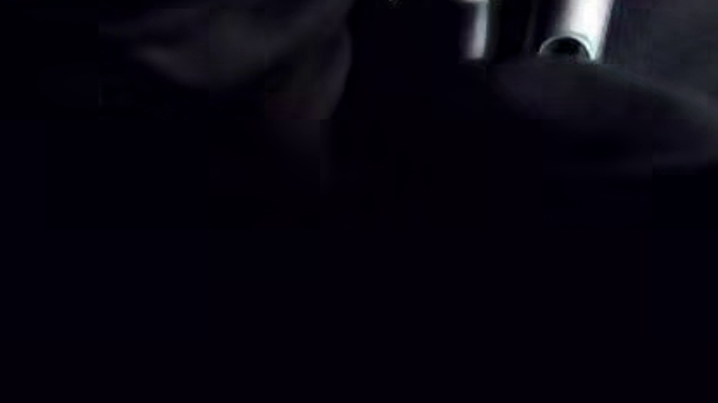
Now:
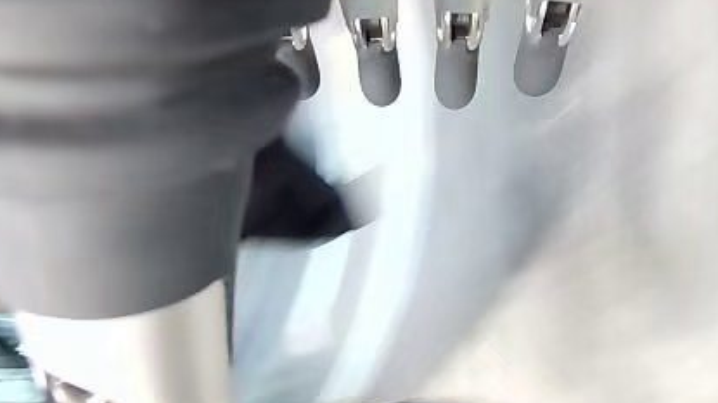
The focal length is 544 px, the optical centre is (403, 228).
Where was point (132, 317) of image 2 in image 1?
moved
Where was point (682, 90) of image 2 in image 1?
out of view
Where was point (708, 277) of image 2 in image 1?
out of view
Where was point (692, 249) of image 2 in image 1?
out of view
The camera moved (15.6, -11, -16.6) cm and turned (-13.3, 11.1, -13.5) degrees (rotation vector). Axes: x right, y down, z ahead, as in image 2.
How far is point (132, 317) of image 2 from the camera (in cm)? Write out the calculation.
Match in image 1: it moved, so can't triangulate
Estimated depth ~ 7.5 cm
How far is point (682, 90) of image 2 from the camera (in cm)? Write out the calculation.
Match in image 1: out of view, so can't triangulate
Estimated depth ~ 44.1 cm
